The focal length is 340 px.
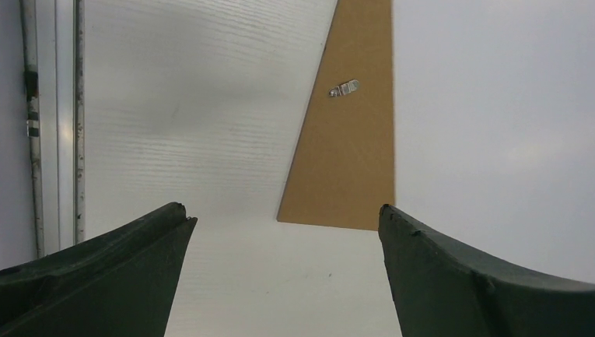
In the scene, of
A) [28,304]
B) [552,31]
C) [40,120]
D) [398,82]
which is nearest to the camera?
[28,304]

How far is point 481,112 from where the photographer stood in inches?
11.35

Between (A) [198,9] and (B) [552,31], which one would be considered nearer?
(A) [198,9]

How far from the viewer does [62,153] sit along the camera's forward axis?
0.712 feet

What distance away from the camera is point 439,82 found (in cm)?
26.6

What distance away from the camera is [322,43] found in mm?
229

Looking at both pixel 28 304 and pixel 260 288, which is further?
pixel 260 288

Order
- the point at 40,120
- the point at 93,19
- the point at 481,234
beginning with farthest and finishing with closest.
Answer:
the point at 481,234, the point at 40,120, the point at 93,19

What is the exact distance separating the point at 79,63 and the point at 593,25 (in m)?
0.394

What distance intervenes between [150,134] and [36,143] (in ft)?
0.253

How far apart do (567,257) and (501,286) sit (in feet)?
1.513

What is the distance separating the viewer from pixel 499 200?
1.105ft

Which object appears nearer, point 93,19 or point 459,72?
point 93,19

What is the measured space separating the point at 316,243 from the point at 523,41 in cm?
23.7

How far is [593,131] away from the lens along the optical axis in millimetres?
338

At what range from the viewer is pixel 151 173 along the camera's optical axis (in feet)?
0.755

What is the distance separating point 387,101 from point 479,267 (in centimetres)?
19.7

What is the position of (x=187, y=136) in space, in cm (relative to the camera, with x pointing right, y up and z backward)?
(-7.5, 2.2, -22.7)

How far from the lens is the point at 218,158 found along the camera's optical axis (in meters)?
0.239

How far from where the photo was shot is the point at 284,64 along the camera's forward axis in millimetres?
227

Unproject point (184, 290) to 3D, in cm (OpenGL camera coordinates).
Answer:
(-9.3, -10.1, -27.4)

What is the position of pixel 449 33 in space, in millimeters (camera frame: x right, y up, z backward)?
(114, 101, -252)

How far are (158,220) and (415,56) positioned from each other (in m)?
0.217
